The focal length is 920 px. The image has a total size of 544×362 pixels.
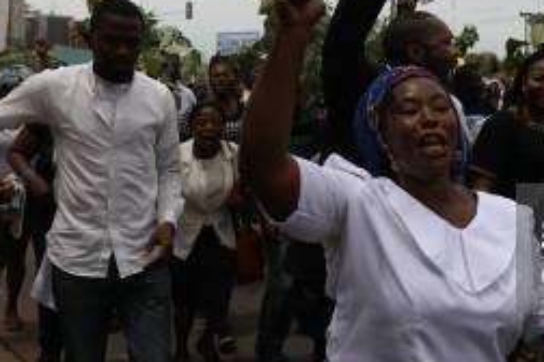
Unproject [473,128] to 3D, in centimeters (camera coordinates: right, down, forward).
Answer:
(134, -35, 598)

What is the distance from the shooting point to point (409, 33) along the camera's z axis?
323 cm

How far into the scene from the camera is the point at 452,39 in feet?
11.1

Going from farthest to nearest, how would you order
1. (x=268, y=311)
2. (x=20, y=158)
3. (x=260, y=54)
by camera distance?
(x=260, y=54), (x=268, y=311), (x=20, y=158)

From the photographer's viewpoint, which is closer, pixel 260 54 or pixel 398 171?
pixel 398 171

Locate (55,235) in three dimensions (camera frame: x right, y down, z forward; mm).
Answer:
(-794, 197, 3580)

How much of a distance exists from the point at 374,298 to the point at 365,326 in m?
0.06

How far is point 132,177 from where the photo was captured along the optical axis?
363cm

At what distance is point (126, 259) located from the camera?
3.56 metres

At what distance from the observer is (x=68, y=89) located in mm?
3565

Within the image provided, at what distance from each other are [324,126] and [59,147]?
1030 millimetres

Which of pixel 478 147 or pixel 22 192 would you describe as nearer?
pixel 478 147

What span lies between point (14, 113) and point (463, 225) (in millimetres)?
2147

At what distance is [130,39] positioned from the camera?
3556mm

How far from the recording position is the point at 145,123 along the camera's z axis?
3.64 meters

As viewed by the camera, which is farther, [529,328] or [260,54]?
[260,54]

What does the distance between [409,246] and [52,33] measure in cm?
4364

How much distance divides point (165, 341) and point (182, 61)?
16.8ft

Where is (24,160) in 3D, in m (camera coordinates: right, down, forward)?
(-1.07, -0.10, 4.20)

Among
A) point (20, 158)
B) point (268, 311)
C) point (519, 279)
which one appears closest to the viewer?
point (519, 279)

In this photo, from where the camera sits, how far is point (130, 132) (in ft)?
11.8

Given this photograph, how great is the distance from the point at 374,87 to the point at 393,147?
15cm

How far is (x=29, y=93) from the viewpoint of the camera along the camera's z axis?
3559 mm
